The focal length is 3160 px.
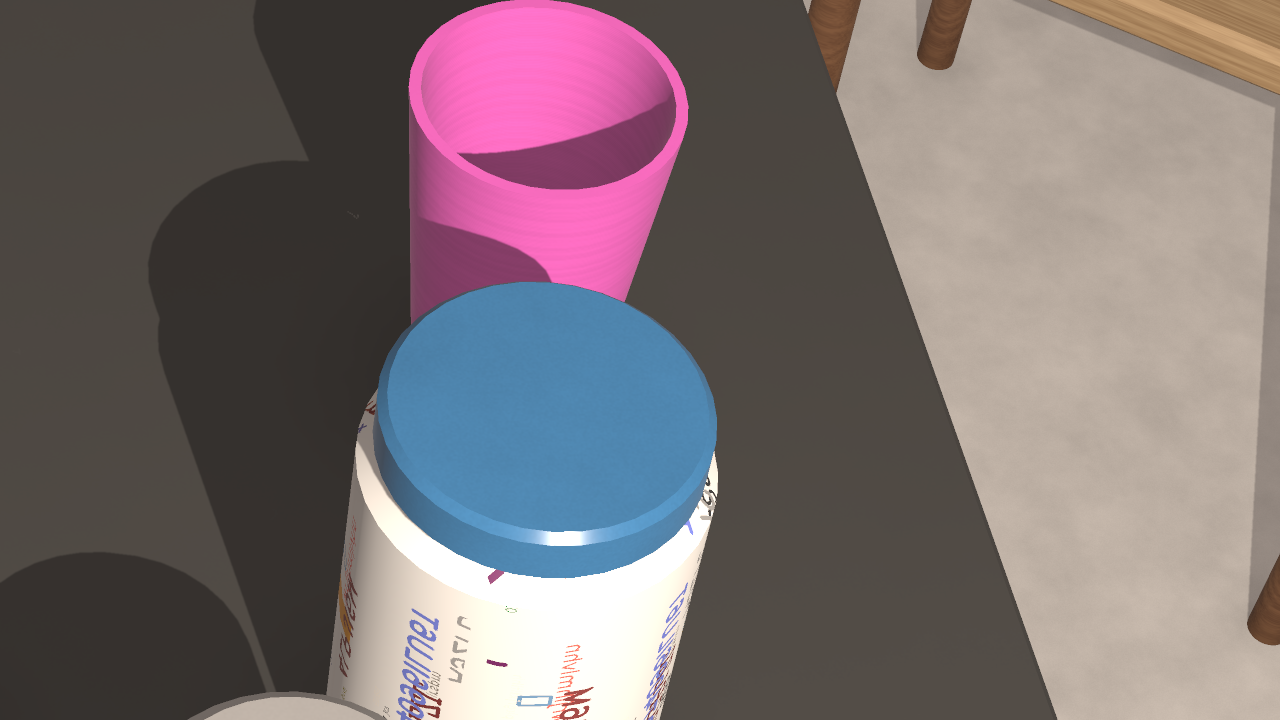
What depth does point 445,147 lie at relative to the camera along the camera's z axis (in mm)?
757

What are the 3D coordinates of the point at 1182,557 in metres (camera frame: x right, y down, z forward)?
(0.355, 0.129, 2.069)

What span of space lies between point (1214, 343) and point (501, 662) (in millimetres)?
1596

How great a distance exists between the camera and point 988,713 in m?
0.808

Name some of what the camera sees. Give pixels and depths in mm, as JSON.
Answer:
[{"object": "cup", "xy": [537, 130], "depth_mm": 821}]

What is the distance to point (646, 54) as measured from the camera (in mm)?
789

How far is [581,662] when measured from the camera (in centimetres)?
66.7

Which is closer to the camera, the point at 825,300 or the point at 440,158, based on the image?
the point at 440,158

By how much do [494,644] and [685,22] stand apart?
344mm

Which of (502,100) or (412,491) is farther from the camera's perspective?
(502,100)

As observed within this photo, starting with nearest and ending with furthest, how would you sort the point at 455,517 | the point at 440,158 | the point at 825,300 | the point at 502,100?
the point at 455,517
the point at 440,158
the point at 502,100
the point at 825,300

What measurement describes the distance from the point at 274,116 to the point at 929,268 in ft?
4.374

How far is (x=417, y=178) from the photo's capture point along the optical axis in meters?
0.776

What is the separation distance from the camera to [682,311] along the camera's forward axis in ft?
2.897

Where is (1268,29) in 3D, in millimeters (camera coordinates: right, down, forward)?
(342, -180, 1720)

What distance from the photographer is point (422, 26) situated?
3.093 feet

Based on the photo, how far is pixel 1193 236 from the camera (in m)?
2.265

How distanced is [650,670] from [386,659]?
0.058 m
